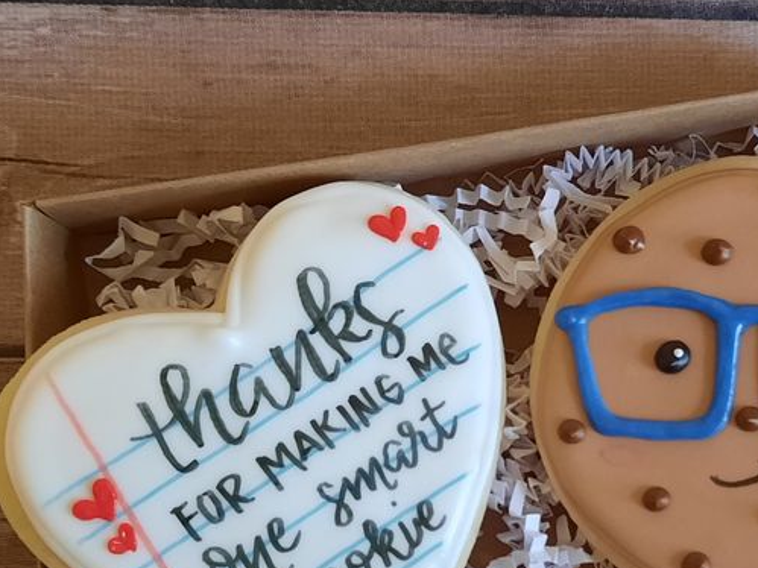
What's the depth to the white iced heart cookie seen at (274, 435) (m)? About 0.28m.
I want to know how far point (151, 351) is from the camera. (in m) About 0.28m.
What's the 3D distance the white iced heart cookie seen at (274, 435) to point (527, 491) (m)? About 0.05m.
